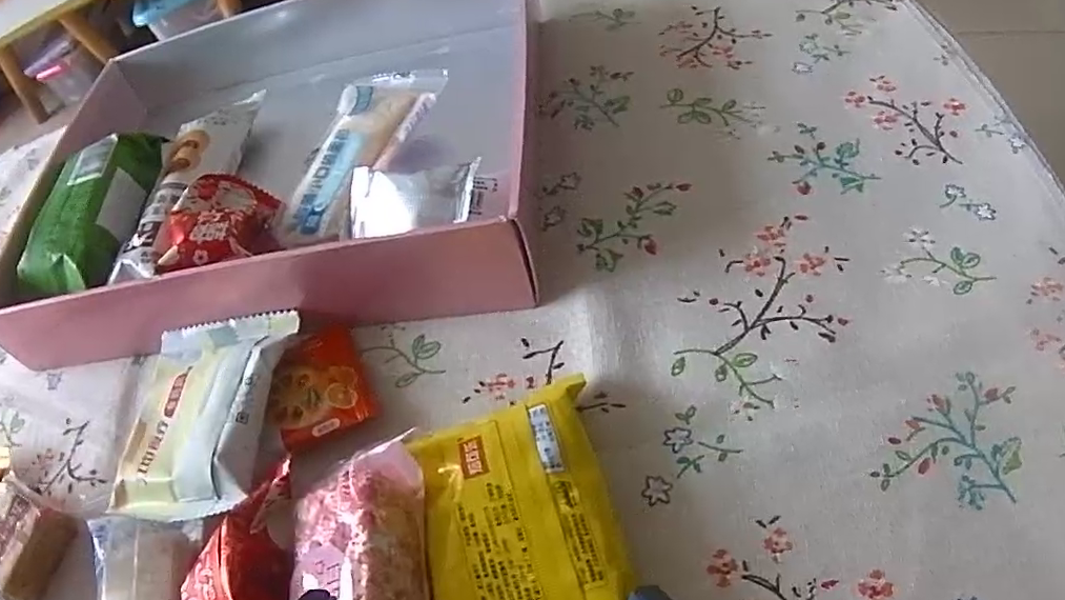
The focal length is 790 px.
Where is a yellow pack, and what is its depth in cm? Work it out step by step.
Location: (532, 580)
Opposite edges: (429, 554), (611, 509)
Span in the image = sqrt((611 - 429)**2 + (554 - 509)**2) = 187 px
Real span ~ 5.2 cm
Depth = focal length * real span / span in the image = 790 * 5.2 / 187 = 22.0 cm
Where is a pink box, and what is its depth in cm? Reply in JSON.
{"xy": [462, 19], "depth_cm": 37.0}
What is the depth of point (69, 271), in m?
0.303
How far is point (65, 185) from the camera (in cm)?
32.6
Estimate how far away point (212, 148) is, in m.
0.336
